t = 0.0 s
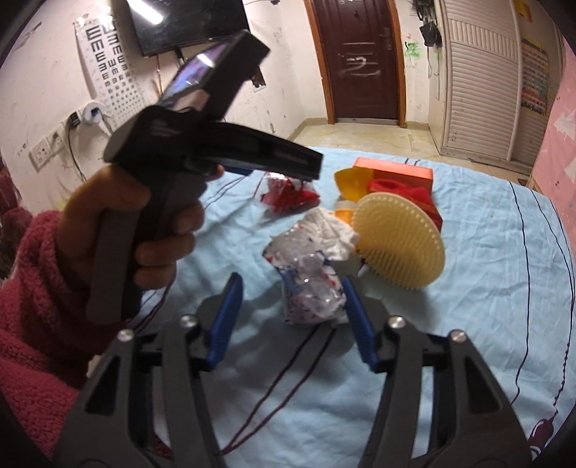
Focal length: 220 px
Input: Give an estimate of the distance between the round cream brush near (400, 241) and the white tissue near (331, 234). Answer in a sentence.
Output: The distance is about 47mm.
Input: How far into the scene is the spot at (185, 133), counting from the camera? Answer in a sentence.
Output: Its depth is about 94mm.
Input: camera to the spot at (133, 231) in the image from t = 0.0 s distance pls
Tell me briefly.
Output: 105mm or so.
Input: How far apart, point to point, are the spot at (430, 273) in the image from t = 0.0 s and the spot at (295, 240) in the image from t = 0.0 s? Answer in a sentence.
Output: I get 94mm.
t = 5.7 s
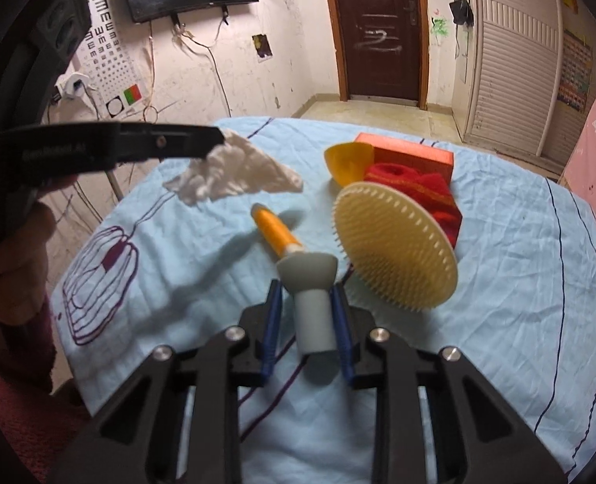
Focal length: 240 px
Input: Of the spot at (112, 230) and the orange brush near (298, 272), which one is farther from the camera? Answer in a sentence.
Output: It's the spot at (112, 230).
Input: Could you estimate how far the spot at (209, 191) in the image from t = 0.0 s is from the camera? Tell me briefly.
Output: Depth: 299mm.
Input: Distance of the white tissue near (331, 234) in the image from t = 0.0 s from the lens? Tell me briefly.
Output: About 149mm from the camera.
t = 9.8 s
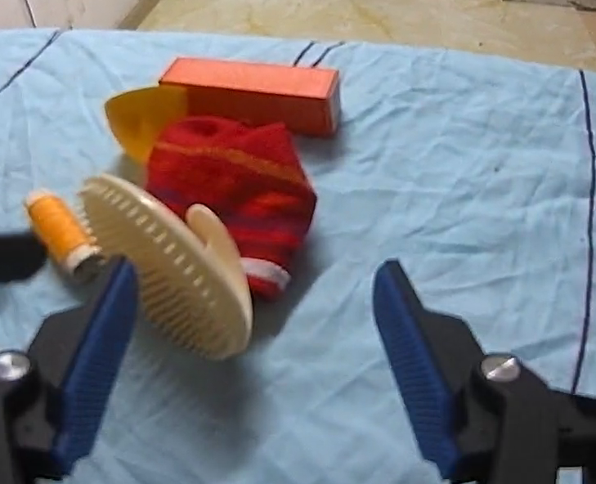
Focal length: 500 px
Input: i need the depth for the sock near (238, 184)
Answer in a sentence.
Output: The depth is 194mm.
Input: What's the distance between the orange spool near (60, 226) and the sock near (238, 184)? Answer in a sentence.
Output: My estimate is 81mm.
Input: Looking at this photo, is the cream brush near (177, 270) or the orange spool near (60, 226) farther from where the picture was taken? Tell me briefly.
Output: Farther: the orange spool
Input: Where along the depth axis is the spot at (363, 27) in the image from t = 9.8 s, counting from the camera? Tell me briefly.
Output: 1643mm.
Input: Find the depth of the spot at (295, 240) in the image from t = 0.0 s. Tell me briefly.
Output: 121mm, roughly.
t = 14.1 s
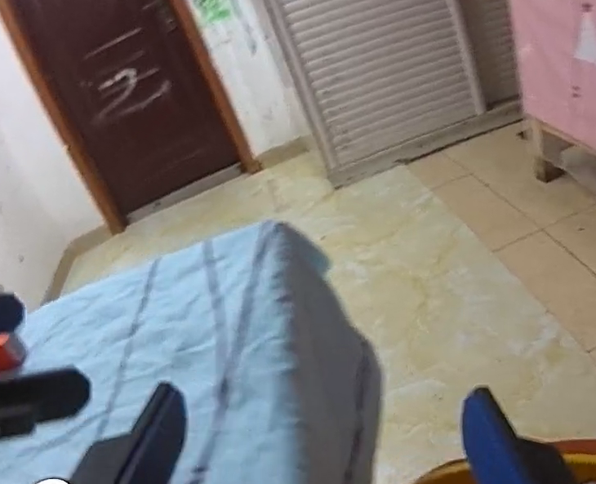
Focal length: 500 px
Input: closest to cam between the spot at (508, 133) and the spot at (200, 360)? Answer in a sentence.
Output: That's the spot at (200, 360).
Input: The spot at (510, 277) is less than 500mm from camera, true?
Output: Nope.
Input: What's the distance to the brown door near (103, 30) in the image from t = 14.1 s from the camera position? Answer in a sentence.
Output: The depth is 2289mm.
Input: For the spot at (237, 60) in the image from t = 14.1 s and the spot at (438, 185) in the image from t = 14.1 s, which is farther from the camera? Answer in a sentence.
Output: The spot at (237, 60) in the image from t = 14.1 s is more distant.
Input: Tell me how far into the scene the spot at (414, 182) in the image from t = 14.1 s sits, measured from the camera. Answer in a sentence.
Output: That's 1964mm.
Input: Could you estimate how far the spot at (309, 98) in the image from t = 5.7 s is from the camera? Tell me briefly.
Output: Roughly 2171mm.
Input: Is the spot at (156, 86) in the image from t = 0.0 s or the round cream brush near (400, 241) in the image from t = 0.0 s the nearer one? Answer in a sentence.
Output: The round cream brush near (400, 241) in the image from t = 0.0 s is the nearer one.
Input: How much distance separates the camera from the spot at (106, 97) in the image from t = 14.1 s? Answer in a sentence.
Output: Its depth is about 2432mm.
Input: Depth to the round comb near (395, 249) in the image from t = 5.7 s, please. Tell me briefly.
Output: Roughly 108mm from the viewpoint.
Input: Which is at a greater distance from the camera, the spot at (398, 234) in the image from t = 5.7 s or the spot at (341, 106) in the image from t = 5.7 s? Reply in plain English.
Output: Farther: the spot at (341, 106) in the image from t = 5.7 s
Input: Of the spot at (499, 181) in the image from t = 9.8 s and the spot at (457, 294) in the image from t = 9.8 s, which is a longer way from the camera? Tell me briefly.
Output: the spot at (499, 181) in the image from t = 9.8 s
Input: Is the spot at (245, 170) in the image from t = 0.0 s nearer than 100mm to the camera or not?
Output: Nope.
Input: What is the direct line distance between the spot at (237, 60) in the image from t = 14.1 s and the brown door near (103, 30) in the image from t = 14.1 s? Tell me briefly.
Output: Roughly 725mm.
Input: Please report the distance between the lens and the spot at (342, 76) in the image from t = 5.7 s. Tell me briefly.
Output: 1949mm or so.
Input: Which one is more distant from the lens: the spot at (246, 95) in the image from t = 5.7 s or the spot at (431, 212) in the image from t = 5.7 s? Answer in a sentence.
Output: The spot at (246, 95) in the image from t = 5.7 s, it's more distant.
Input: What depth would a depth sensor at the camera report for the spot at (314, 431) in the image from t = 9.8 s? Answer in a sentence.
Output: The camera is 157mm from the spot at (314, 431) in the image from t = 9.8 s.
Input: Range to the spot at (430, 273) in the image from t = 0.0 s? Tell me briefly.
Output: Roughly 125mm from the viewpoint.
